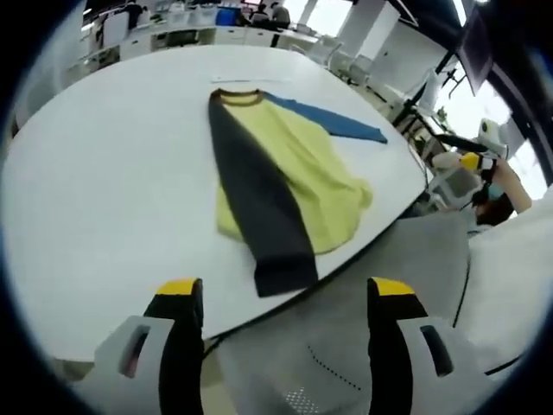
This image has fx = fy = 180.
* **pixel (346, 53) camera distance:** 96.8 inches
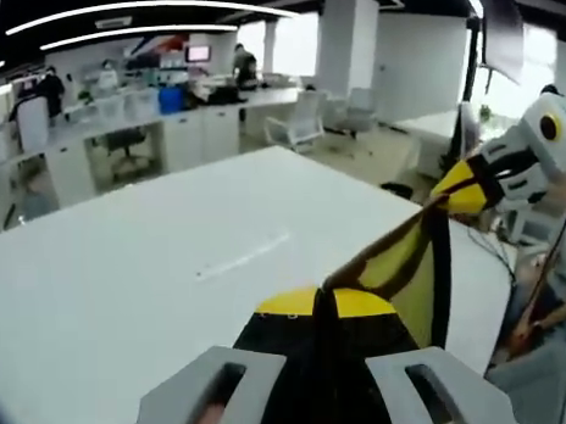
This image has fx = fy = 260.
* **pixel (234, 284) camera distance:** 21.7 inches
